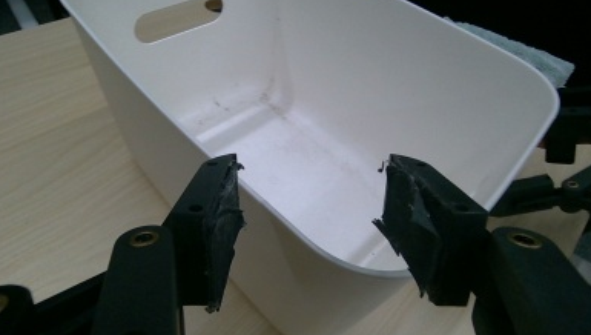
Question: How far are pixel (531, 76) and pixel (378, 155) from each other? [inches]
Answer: ~5.1 in

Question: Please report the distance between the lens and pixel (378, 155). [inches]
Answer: ~12.2 in

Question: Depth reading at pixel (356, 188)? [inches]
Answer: ~11.8 in

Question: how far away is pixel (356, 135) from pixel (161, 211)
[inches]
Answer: ~7.4 in

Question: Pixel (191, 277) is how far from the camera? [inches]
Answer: ~2.9 in

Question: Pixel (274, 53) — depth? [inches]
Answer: ~13.5 in

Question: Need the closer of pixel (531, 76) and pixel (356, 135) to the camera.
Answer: Pixel (531, 76)

